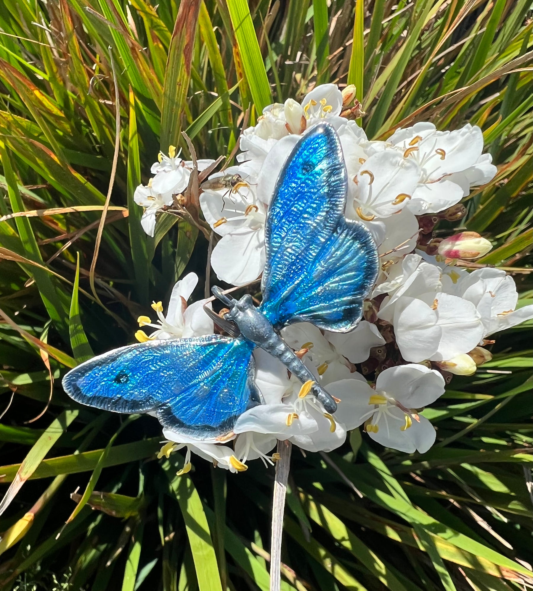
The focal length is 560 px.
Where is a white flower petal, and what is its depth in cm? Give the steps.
Position in the image: (411, 384)
Edges: (376, 380), (444, 388)
Apparent size = sqrt((444 - 376)**2 + (388 - 380)**2) = 68 px
True size ~ 1.7 cm
Distance = focal length * true size / apparent size = 560 * 1.7 / 68 = 14.0 cm
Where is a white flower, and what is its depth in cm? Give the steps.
Position in the image: (393, 405)
Edges: (329, 391), (432, 425)
Apparent size = sqrt((432 - 329)**2 + (425 - 391)**2) = 108 px
True size ~ 2.8 cm
Distance = focal length * true size / apparent size = 560 * 2.8 / 108 = 14.5 cm
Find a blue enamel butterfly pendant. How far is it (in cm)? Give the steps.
Position in the image: (290, 291)
Edges: (150, 412), (346, 180)
Apparent size = sqrt((346 - 150)**2 + (412 - 180)**2) = 304 px
True size ~ 7.5 cm
Distance = focal length * true size / apparent size = 560 * 7.5 / 304 = 13.8 cm
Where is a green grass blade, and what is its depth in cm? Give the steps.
Position in the image: (136, 210)
Edges: (131, 89), (143, 303)
Apparent size = sqrt((143 - 131)**2 + (303 - 89)**2) = 214 px
True size ~ 7.4 cm
Distance = focal length * true size / apparent size = 560 * 7.4 / 214 = 19.4 cm
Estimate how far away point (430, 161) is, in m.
0.16
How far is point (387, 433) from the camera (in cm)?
15.3
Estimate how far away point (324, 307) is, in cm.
13.4
